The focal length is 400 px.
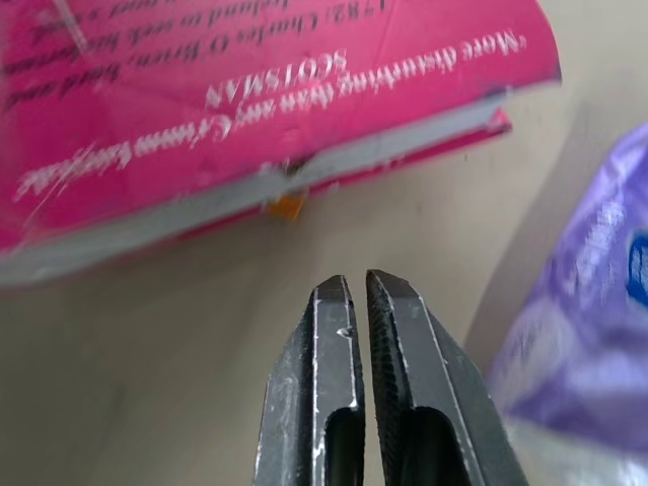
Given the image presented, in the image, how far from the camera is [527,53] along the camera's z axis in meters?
0.105

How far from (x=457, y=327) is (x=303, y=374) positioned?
0.086 metres

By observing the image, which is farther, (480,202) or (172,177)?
(480,202)

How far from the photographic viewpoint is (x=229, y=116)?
0.091 meters

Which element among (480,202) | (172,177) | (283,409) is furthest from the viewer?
(480,202)

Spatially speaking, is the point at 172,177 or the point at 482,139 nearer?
the point at 172,177

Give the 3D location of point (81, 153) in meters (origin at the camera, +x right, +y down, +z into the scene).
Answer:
(-0.053, -0.019, 0.085)

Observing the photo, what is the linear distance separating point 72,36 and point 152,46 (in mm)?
19

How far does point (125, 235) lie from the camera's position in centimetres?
9.6

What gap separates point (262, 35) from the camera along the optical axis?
97mm

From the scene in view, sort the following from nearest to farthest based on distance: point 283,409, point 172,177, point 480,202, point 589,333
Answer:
point 283,409, point 172,177, point 589,333, point 480,202

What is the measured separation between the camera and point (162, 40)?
3.68 inches

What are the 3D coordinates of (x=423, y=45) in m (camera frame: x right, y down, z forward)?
(0.026, -0.051, 0.101)

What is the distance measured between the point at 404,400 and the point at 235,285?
7.9 cm

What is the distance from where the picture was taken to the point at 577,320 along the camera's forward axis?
0.120m

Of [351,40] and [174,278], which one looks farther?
[174,278]

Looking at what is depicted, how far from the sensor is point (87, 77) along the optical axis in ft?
0.293

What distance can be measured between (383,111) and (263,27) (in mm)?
36

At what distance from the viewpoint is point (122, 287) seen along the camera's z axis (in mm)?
123

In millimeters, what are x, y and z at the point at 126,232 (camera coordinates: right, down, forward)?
(-47, -2, 94)

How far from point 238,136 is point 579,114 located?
14.9cm

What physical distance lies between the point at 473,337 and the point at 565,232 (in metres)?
0.052

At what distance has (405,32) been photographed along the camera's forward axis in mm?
101
